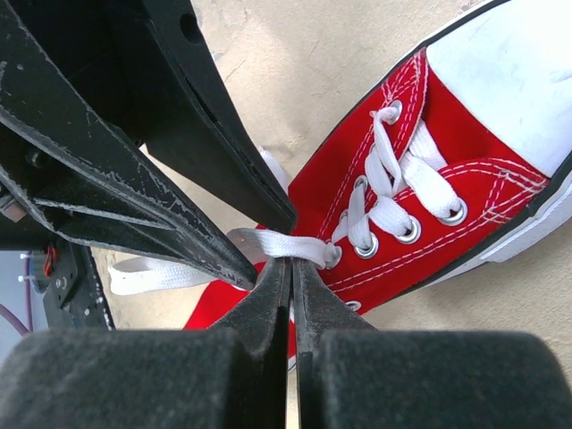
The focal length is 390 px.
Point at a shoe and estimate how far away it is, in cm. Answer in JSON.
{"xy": [474, 149], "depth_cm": 12.4}
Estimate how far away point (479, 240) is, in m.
0.130
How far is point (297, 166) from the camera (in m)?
0.231
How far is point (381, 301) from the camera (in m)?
0.152
